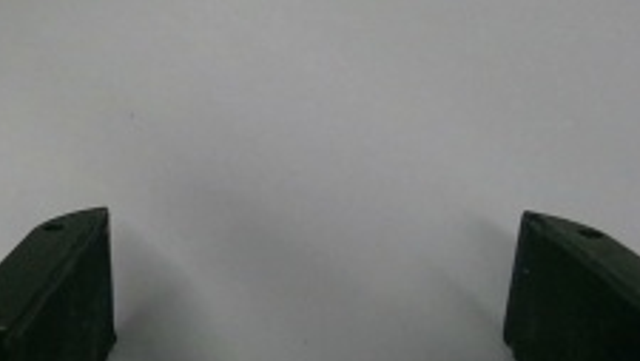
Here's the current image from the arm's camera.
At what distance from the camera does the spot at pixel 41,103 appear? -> 12.5 centimetres.
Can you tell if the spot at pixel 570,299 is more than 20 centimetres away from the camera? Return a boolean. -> False
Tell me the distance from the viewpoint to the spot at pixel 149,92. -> 12.9 centimetres.
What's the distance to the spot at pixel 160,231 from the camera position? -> 11.3 centimetres.
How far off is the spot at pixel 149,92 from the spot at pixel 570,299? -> 9.0 centimetres.
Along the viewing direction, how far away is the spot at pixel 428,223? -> 11.9 centimetres.
